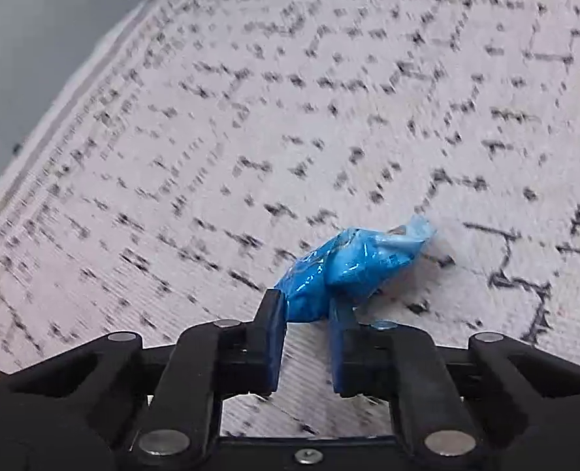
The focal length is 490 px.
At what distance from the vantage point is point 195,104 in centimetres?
30.5

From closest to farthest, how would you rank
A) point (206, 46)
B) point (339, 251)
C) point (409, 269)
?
point (339, 251)
point (409, 269)
point (206, 46)

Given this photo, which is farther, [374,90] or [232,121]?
[232,121]

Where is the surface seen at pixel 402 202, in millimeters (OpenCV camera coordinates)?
(48, -14, 203)

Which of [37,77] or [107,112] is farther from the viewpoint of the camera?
[37,77]

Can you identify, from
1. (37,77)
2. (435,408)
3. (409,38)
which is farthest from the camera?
(37,77)

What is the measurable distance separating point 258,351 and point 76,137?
0.33 meters

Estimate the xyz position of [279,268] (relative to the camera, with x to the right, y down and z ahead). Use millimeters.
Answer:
(-5, 14, 214)

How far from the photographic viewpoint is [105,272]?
268 millimetres

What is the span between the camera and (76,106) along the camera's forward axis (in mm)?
388

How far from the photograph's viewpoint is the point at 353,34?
26.7cm

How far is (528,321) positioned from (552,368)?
8.3 centimetres

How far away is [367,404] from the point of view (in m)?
0.17

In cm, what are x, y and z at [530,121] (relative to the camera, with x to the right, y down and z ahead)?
(10.5, -4.8, 19.1)

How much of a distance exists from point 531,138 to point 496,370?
0.14 m

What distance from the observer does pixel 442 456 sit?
0.06 metres

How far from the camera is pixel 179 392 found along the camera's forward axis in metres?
0.07

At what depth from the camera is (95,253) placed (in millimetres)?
280

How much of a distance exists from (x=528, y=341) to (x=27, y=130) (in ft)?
4.54

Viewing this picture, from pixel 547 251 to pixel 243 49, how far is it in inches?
9.22

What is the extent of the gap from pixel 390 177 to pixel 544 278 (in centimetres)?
8.3

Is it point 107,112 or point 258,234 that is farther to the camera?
point 107,112

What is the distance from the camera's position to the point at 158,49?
367 mm
